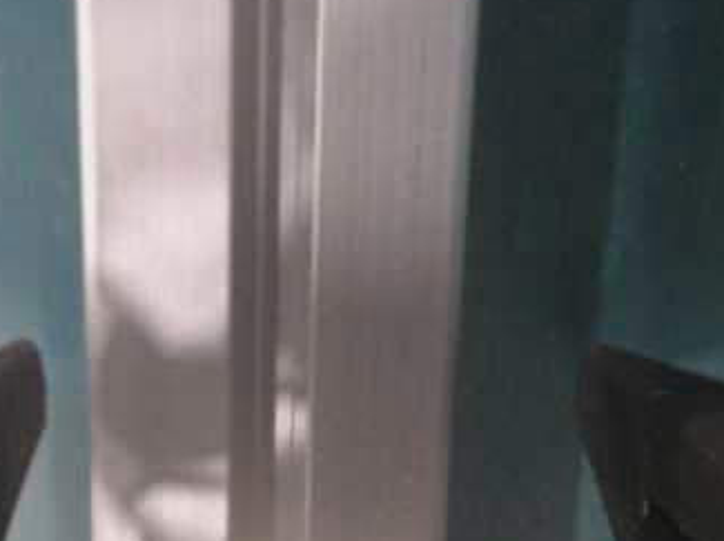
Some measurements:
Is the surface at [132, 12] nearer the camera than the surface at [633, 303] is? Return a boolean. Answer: true
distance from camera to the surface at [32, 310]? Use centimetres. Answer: 16.5
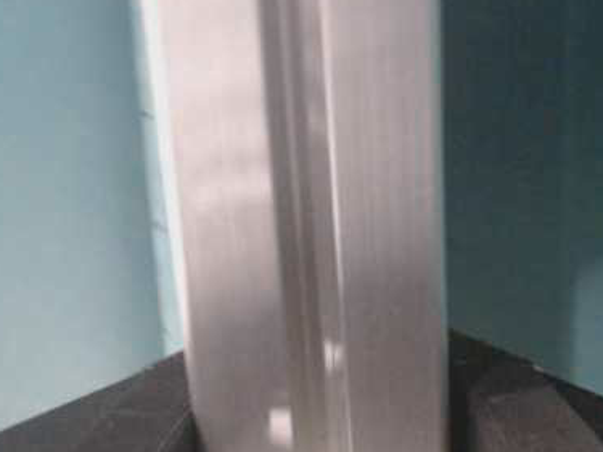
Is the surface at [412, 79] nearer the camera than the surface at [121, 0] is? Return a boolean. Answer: true
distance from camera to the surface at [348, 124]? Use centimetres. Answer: 10.5
